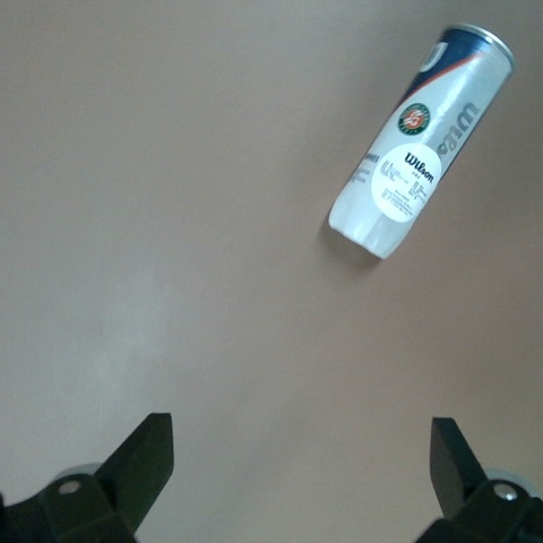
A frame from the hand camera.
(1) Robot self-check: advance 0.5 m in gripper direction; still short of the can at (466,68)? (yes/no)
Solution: No
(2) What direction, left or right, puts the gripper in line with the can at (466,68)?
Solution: Right
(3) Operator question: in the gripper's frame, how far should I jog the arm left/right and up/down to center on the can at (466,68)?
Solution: 0.128 m to the right, then 0.224 m up
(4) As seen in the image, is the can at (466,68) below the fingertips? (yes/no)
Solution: No
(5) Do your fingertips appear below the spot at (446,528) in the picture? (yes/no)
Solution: No
